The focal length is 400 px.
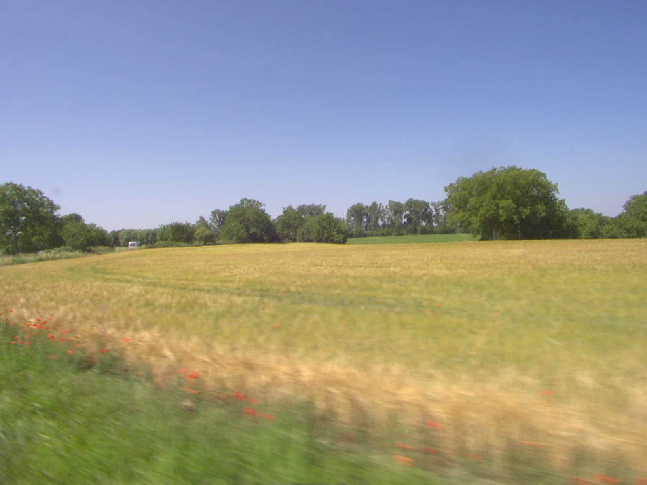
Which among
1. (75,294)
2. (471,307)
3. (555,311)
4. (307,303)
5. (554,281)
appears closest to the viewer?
(555,311)

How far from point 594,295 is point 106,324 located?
1145 cm

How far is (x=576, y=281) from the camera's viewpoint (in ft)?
44.8

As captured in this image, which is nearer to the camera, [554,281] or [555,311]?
[555,311]

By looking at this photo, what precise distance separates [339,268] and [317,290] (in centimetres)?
707

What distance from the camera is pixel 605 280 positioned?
13.3 meters

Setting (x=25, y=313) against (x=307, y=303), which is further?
(x=307, y=303)

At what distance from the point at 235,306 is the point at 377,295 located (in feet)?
12.8

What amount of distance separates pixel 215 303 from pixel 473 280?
9.07 m

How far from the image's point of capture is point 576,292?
451 inches

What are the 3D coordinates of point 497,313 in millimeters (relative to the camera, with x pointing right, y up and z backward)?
(3677, -1455, -8580)

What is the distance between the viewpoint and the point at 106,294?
11839 millimetres

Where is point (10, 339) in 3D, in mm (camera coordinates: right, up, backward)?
(-5689, -1691, -6881)

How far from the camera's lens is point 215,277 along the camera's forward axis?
57.2 feet

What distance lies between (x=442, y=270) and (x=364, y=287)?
563cm

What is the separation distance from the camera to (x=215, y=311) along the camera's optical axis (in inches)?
358

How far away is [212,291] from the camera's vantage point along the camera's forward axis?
13.4 m

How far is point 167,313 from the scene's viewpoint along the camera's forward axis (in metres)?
8.44

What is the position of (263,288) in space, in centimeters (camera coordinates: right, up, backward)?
(-204, -151, -1332)

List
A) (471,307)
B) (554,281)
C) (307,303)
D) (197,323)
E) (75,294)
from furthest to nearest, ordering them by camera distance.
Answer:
(554,281)
(75,294)
(307,303)
(471,307)
(197,323)

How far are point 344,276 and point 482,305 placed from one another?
7110mm

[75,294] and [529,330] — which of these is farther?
[75,294]

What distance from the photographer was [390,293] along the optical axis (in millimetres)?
11505
